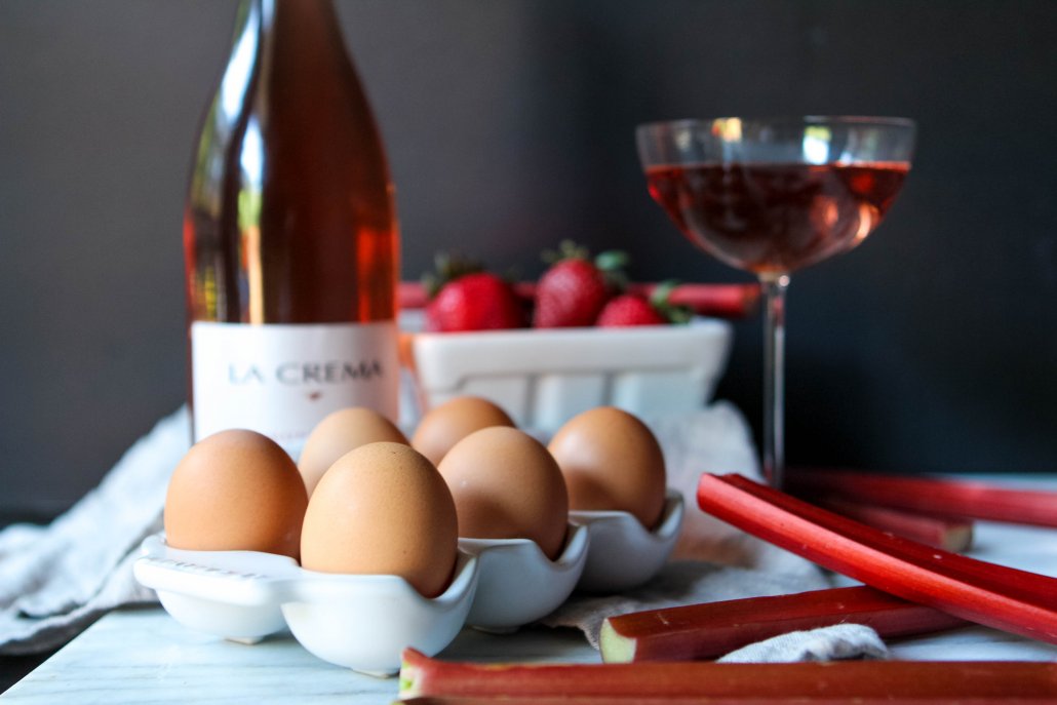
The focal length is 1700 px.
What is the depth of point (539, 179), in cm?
88.5
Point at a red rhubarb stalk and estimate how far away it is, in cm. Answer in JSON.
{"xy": [758, 622], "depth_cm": 48.0}
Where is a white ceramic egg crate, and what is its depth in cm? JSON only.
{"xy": [391, 600], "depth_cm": 44.8}
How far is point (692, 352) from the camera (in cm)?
74.1
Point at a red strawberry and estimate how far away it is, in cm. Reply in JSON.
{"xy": [474, 306], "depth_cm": 76.1}
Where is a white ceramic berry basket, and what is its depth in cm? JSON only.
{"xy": [570, 368], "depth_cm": 73.4}
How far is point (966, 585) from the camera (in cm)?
48.8
